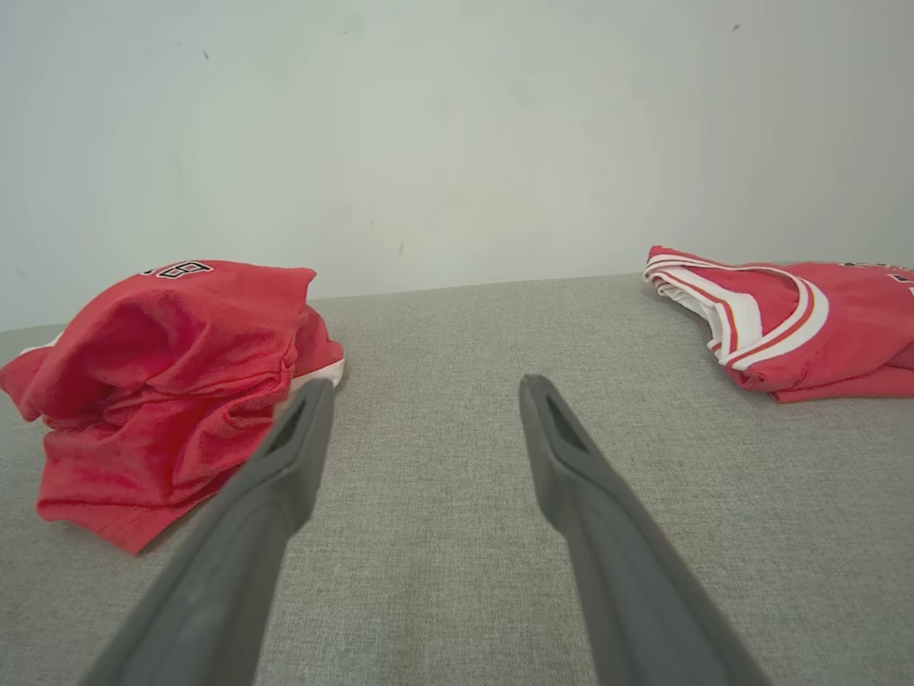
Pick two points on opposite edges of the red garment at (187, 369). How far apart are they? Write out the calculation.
Actual size ~ 18.2 cm
Edges: (42, 480), (314, 273)
Apparent size = sqrt((314 - 42)**2 + (480 - 273)**2) = 342 px
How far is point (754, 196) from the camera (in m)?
0.541
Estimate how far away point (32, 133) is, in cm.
57.3
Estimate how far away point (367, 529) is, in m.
0.212
